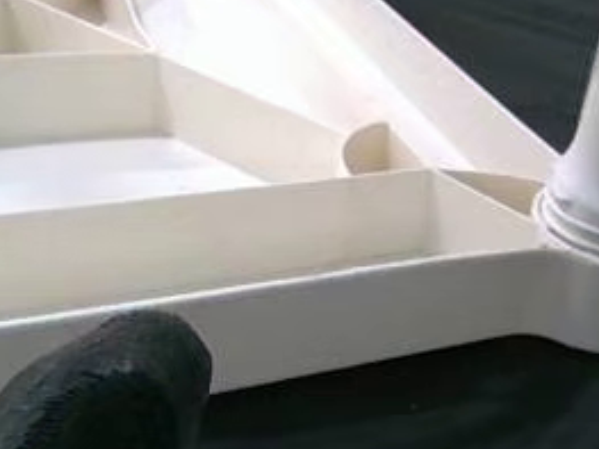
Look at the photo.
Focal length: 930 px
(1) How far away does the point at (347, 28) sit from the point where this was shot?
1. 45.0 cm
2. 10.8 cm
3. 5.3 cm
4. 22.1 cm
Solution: 1. 45.0 cm
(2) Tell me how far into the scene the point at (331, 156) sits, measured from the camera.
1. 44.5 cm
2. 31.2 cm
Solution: 2. 31.2 cm
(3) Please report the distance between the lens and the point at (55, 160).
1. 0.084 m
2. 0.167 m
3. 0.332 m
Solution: 3. 0.332 m
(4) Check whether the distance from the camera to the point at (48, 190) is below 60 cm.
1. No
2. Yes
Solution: 2. Yes
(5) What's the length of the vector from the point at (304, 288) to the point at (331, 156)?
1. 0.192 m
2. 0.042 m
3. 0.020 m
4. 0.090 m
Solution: 4. 0.090 m
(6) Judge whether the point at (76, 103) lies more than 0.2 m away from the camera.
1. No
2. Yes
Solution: 2. Yes
